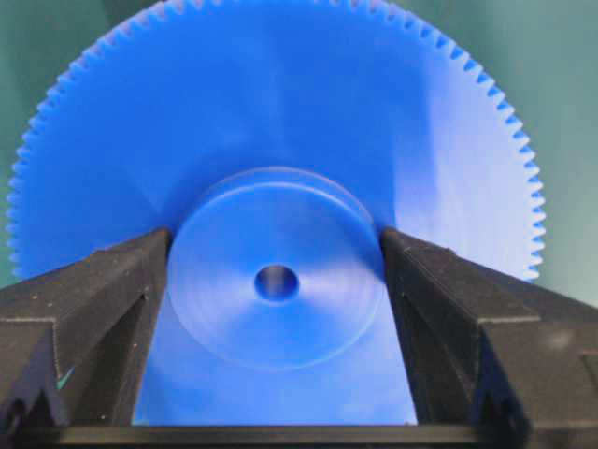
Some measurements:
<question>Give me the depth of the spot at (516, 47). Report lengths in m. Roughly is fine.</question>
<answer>0.23 m from the camera.</answer>
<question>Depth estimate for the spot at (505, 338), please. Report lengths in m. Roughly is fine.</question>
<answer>0.09 m or so.</answer>
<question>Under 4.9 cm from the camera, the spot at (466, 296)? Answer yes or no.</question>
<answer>No.</answer>
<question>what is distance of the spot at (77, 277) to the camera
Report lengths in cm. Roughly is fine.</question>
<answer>Looks like 12 cm.</answer>
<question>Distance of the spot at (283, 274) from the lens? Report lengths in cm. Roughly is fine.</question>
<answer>I'd say 17 cm.</answer>
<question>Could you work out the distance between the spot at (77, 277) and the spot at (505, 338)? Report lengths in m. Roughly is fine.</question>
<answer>It's about 0.08 m.</answer>
